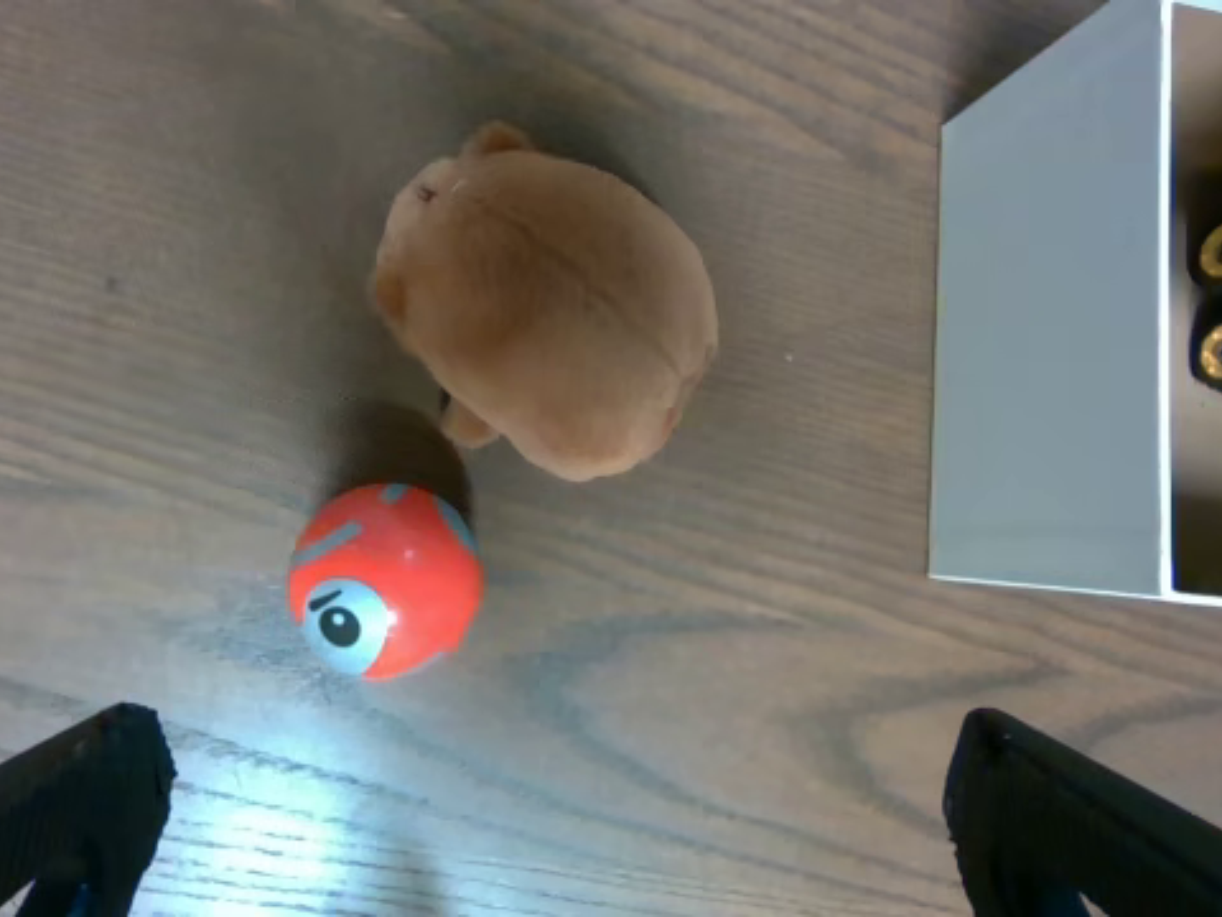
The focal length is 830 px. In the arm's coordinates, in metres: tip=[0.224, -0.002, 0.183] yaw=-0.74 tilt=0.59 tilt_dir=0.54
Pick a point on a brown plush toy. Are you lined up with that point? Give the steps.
Brown plush toy: pixel (543, 281)
Spot straight below the gripper: (445, 630)
Offset right in the image ≈ 0.022 m
Offset up in the image ≈ 0.095 m
Image right, in the arm's axes = (cos(yaw), sin(yaw)) = (cos(-0.74), sin(-0.74)) = (0.738, -0.674)
Image up, in the arm's axes = (-sin(yaw), cos(yaw)) = (0.674, 0.738)
Move = offset right × image right + offset up × image up = 0.022 × (0.738, -0.674) + 0.095 × (0.674, 0.738) = (0.080, 0.055) m
New position = tip + move = (0.224, -0.002) + (0.080, 0.055) = (0.304, 0.053) m
Length of the move = √(0.080² + 0.055²) = 0.097 m
Lined up (within 0.02 m)? 0.097 ≥ 0.02, so no
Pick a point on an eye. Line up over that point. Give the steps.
Eye: pixel (344, 622)
Spot straight below the gripper: (445, 630)
Offset right in the image ≈ -0.028 m
Offset up in the image ≈ 0.003 m
Image right, in the arm's axes = (cos(yaw), sin(yaw)) = (cos(-0.74), sin(-0.74)) = (0.738, -0.674)
Image up, in the arm's axes = (-sin(yaw), cos(yaw)) = (0.674, 0.738)
Move = offset right × image right + offset up × image up = -0.028 × (0.738, -0.674) + 0.003 × (0.674, 0.738) = (-0.019, 0.021) m
New position = tip + move = (0.224, -0.002) + (-0.019, 0.021) = (0.205, 0.019) m
Length of the move = √((-0.019)² + 0.021²) = 0.028 m
Already lined up (within 0.02 m)? 0.028 ≥ 0.02, so no
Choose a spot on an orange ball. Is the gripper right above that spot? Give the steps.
Orange ball: pixel (383, 589)
Spot straight below the gripper: (445, 630)
Offset right in the image ≈ -0.019 m
Offset up in the image ≈ 0.011 m
Image right, in the arm's axes = (cos(yaw), sin(yaw)) = (cos(-0.74), sin(-0.74)) = (0.738, -0.674)
Image up, in the arm's axes = (-sin(yaw), cos(yaw)) = (0.674, 0.738)
Move = offset right × image right + offset up × image up = -0.019 × (0.738, -0.674) + 0.011 × (0.674, 0.738) = (-0.007, 0.021) m
New position = tip + move = (0.224, -0.002) + (-0.007, 0.021) = (0.217, 0.019) m
Length of the move = √((-0.007)² + 0.021²) = 0.022 m
Lined up (within 0.02 m)? 0.022 ≥ 0.02, so no
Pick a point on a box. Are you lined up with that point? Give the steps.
Box: pixel (1126, 485)
Spot straight below the gripper: (445, 630)
Offset right in the image ≈ 0.187 m
Offset up in the image ≈ 0.042 m
Image right, in the arm's axes = (cos(yaw), sin(yaw)) = (cos(-0.74), sin(-0.74)) = (0.738, -0.674)
Image up, in the arm's axes = (-sin(yaw), cos(yaw)) = (0.674, 0.738)
Move = offset right × image right + offset up × image up = 0.187 × (0.738, -0.674) + 0.042 × (0.674, 0.738) = (0.166, -0.095) m
New position = tip + move = (0.224, -0.002) + (0.166, -0.095) = (0.390, -0.097) m
Length of the move = √(0.166² + (-0.095)²) = 0.191 m
Lined up (within 0.02 m)? 0.191 ≥ 0.02, so no
